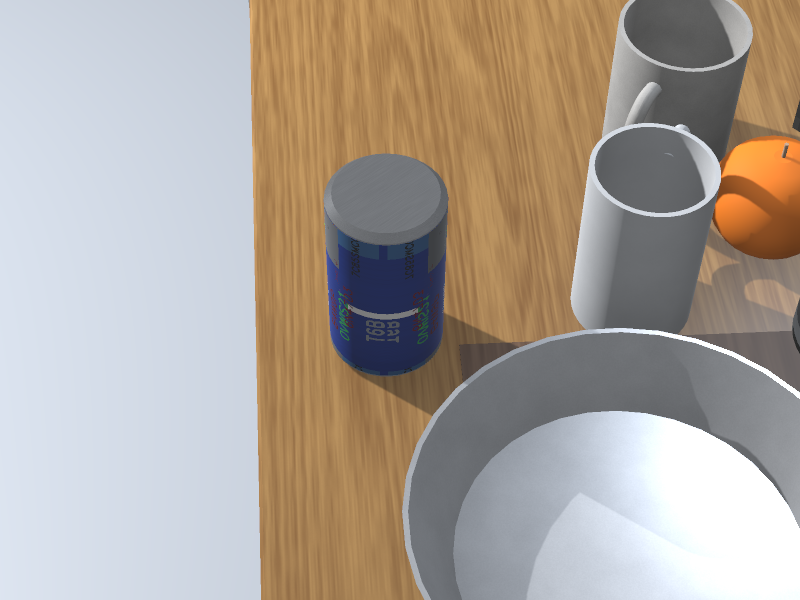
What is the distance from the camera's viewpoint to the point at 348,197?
2.665 feet

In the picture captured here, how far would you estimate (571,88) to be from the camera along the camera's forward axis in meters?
1.045

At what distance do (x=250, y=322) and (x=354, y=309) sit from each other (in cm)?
123.8

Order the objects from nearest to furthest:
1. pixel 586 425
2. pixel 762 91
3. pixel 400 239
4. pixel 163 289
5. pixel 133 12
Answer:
1. pixel 400 239
2. pixel 586 425
3. pixel 762 91
4. pixel 163 289
5. pixel 133 12

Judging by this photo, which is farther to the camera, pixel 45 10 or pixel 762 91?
pixel 45 10

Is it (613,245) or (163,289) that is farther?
(163,289)

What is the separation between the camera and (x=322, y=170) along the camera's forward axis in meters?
0.995

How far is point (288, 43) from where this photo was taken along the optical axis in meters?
1.073

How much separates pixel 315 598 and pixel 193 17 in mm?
1800

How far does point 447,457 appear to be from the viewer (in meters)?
0.820

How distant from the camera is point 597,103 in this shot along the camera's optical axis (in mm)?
1036

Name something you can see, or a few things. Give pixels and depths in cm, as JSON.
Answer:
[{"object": "can", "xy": [386, 262], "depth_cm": 80.8}]

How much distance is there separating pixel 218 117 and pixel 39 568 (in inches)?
30.93

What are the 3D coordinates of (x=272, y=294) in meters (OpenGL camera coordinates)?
(-0.077, 0.003, -0.928)

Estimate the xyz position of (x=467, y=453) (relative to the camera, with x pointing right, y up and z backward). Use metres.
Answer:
(0.036, -0.083, -0.833)

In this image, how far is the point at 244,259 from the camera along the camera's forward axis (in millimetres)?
2142

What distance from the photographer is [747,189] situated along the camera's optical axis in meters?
0.903
